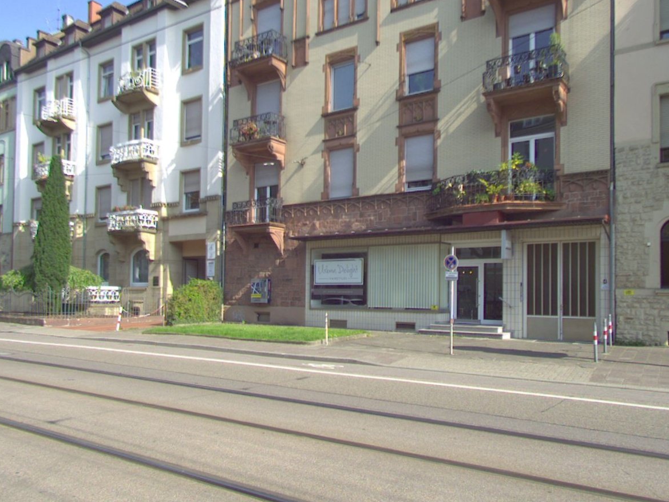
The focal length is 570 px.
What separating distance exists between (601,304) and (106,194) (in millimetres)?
26583

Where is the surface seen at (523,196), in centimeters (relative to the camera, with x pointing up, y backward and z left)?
(169, -1831, -600)

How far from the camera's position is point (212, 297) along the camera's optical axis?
2537 centimetres

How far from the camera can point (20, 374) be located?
10.1 meters

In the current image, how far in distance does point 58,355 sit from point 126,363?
2488 mm

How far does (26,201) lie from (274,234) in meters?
22.5

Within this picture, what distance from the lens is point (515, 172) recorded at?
18.1 metres

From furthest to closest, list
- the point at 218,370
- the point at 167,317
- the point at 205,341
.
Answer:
the point at 167,317, the point at 205,341, the point at 218,370

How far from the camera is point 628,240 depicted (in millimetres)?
16876

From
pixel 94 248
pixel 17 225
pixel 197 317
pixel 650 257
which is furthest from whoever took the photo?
pixel 17 225

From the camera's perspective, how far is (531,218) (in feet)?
60.7

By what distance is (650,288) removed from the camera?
53.9 feet

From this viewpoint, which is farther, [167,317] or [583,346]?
[167,317]

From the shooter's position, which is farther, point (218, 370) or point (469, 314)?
point (469, 314)

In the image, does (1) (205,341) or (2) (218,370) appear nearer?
(2) (218,370)

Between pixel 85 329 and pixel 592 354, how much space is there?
19.2 meters

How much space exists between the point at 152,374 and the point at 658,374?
33.6 ft

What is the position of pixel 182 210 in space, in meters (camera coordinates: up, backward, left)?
(1.95, -28.70, 7.65)

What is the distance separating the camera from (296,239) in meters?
22.8

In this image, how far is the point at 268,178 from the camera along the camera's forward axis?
83.2 feet

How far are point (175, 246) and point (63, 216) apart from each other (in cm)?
542

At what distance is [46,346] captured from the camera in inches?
653

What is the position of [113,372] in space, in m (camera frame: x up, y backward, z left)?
(-2.23, -10.61, 4.16)
